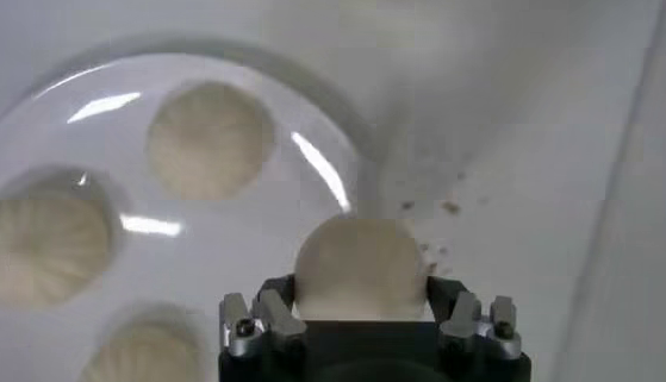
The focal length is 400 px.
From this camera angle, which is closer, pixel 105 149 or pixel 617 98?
pixel 105 149

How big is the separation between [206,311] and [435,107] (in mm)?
249

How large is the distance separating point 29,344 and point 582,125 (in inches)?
19.03

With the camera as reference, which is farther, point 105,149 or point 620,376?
point 620,376

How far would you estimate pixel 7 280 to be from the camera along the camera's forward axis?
0.249m

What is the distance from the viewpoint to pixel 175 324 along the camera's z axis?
309mm

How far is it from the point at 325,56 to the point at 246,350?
242 mm

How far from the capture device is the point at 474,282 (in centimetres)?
34.4

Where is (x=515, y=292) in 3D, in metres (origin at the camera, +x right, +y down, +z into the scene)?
(0.164, 0.091, 0.349)

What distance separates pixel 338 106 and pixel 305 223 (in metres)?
0.098

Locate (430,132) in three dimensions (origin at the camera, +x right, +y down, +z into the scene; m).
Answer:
(0.082, -0.049, 0.332)

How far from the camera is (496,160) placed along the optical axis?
13.42 inches

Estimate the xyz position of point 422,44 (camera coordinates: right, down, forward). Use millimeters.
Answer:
(74, -122, 327)

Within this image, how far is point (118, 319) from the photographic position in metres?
0.302

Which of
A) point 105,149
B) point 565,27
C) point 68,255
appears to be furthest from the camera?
point 565,27

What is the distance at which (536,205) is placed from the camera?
13.69 inches

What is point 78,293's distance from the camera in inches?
10.67

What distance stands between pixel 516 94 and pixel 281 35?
0.676 ft

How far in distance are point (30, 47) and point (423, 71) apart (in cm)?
29.7

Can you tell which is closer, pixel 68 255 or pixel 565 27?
pixel 68 255

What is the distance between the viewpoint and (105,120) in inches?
11.23

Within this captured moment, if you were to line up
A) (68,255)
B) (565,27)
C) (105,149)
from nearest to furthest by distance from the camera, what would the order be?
1. (68,255)
2. (105,149)
3. (565,27)

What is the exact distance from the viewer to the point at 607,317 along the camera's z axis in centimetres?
35.6
